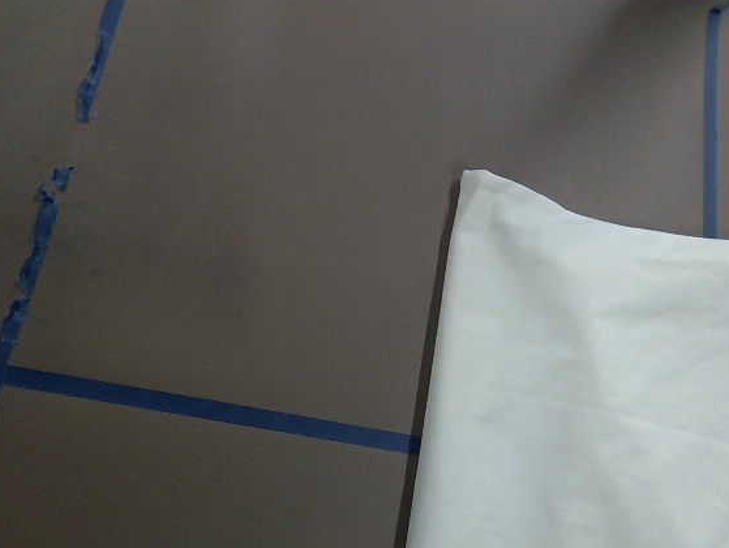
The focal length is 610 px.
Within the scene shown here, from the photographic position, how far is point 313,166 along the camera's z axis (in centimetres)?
36.1

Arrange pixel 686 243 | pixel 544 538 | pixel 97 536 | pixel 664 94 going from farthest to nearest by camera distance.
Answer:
pixel 664 94 → pixel 686 243 → pixel 544 538 → pixel 97 536

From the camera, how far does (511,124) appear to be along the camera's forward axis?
1.293 feet

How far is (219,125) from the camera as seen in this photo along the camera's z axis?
357mm

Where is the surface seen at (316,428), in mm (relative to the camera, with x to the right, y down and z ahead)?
(-26, 82, 321)

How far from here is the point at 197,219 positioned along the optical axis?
340 mm

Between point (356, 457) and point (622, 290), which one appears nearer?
point (356, 457)

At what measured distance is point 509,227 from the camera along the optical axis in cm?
37.4

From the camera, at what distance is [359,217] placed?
358 millimetres

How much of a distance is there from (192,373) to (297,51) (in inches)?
8.12

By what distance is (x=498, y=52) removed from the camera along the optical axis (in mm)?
407

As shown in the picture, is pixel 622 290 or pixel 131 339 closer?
pixel 131 339

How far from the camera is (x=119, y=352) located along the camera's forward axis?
12.31 inches

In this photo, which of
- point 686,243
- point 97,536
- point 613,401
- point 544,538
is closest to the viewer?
point 97,536

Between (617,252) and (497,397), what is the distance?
0.126 metres

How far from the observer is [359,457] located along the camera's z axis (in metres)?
0.321

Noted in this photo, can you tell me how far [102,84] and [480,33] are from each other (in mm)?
241

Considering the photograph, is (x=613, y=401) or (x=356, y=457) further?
(x=613, y=401)

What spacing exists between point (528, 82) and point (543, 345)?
0.573 ft

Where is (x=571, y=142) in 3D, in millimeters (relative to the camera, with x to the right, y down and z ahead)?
(135, -85, 399)

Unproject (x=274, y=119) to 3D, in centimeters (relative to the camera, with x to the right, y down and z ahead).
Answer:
(-5.4, -9.2, 36.5)

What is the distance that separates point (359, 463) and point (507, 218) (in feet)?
0.564

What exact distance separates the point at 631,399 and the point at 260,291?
0.743ft
